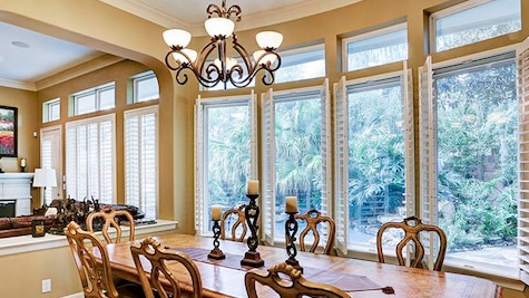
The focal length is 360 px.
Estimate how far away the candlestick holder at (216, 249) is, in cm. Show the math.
Edges: (216, 220), (216, 261)
Actual span ~ 32.3 cm
Span in pixels = 261 - 220 = 41 px
Distance = focal length * actual span / span in pixels = 360 * 32.3 / 41 = 283.6 cm
